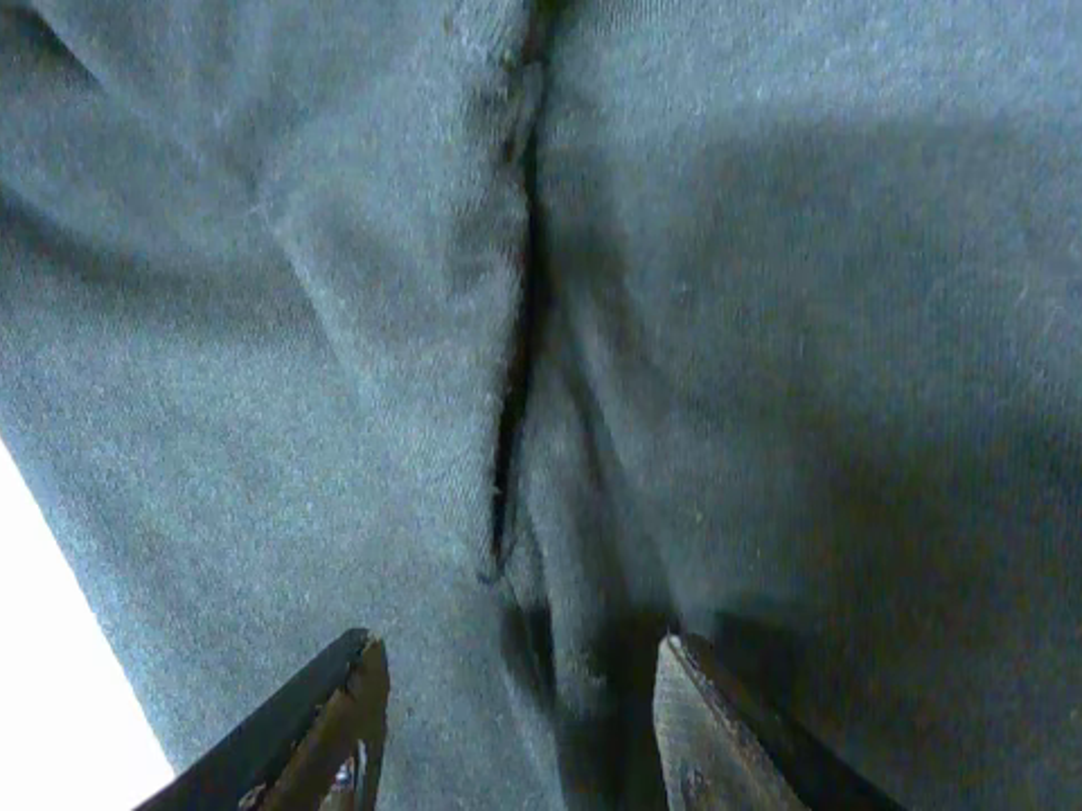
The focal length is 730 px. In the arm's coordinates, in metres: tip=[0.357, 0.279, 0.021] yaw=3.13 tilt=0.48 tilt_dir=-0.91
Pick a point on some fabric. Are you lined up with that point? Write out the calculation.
Fabric: pixel (819, 339)
Where the gripper would land: (541, 640)
Gap right in the image: about 0.035 m
Gap up in the image: about 0.043 m
Image right, in the arm's axes = (cos(yaw), sin(yaw)) = (cos(3.13), sin(3.13)) = (-1.000, 0.012)
Image up, in the arm's axes = (-sin(yaw), cos(yaw)) = (-0.012, -1.000)
Move = gap right * image right + gap up * image up = 0.035 * (-1.000, 0.012) + 0.043 * (-0.012, -1.000) = (-0.036, -0.043) m
New position = tip + move = (0.357, 0.279) + (-0.036, -0.043) = (0.321, 0.236) m
Length of the move = sqrt((-0.036)^2 + (-0.043)^2) = 0.056 m
Lined up (within 0.02 m)? 0.056 >= 0.02, so no
